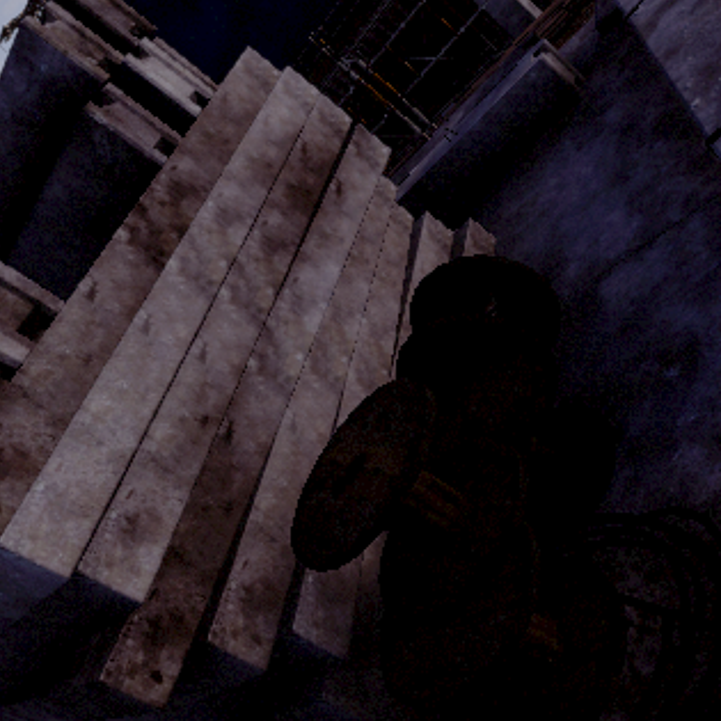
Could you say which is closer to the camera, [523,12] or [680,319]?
[680,319]

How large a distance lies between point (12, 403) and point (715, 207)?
11.7 ft

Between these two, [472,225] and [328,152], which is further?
[472,225]

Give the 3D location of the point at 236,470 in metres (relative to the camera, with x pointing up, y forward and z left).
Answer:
(-0.55, 3.54, 0.61)

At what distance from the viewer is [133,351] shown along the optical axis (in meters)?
3.45

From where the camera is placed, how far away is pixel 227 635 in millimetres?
2998

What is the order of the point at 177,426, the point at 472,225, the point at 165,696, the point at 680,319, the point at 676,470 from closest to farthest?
the point at 165,696, the point at 676,470, the point at 177,426, the point at 680,319, the point at 472,225

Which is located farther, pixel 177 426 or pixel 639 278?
pixel 639 278

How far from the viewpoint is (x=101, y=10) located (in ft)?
15.0

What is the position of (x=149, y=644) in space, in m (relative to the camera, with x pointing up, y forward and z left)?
(-1.19, 2.95, 0.88)

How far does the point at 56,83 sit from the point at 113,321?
169 centimetres

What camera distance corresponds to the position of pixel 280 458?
3.69 m

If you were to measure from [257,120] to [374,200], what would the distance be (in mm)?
1109

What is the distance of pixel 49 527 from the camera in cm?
281

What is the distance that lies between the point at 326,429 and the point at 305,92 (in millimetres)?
2670

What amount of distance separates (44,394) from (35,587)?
81 centimetres

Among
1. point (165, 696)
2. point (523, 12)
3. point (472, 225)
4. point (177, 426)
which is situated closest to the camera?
point (165, 696)

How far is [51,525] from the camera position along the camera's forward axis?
2825 millimetres

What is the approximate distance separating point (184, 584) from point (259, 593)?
34cm

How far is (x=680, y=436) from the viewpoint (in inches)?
125

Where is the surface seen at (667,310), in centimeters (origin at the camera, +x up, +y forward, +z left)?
(24, 376, -153)

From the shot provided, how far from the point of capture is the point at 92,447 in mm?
3090

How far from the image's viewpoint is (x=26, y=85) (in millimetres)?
4303
